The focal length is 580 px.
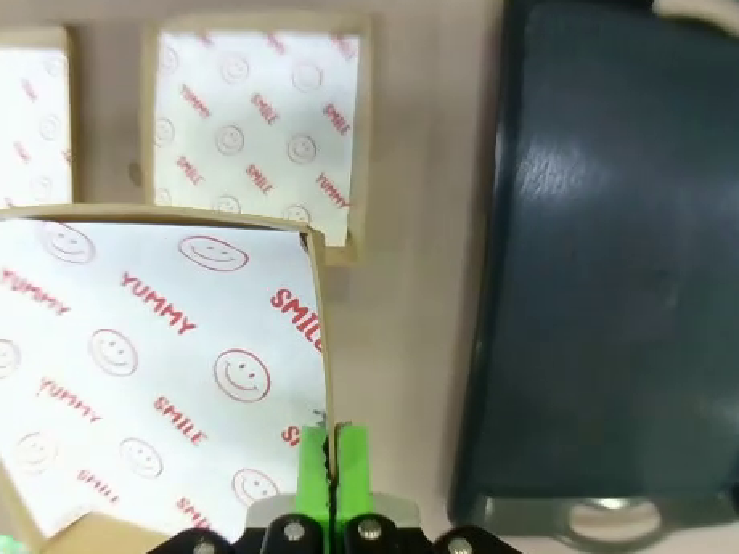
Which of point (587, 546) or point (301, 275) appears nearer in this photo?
point (301, 275)

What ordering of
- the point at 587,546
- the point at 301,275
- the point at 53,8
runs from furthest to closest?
the point at 587,546 > the point at 53,8 > the point at 301,275

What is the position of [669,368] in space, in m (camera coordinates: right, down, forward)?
(0.220, 0.064, 0.385)

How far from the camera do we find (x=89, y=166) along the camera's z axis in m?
0.35

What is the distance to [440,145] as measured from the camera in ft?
1.15

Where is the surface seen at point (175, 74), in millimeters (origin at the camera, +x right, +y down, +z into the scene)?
(-117, -126, 331)

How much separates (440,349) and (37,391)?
0.900 feet

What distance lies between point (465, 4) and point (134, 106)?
21.7cm

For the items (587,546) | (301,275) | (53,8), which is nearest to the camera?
(301,275)

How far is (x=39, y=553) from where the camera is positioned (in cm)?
18.2

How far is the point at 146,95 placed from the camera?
1.116 ft

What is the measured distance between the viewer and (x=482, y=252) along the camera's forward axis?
0.37 metres

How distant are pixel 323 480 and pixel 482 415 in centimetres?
29.0

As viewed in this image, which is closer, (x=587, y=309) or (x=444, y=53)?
(x=444, y=53)

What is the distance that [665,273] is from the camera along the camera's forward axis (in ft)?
1.19

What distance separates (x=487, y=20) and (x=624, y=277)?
0.19 meters

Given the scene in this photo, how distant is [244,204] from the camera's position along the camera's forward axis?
14.17 inches

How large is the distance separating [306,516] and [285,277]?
2.35 inches

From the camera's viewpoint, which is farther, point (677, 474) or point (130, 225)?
point (677, 474)

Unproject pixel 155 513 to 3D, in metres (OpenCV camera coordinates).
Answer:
(-0.070, 0.078, 0.173)

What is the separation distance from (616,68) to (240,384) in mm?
305

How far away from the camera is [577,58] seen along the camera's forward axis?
0.33 m

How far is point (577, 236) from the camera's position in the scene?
1.174 feet
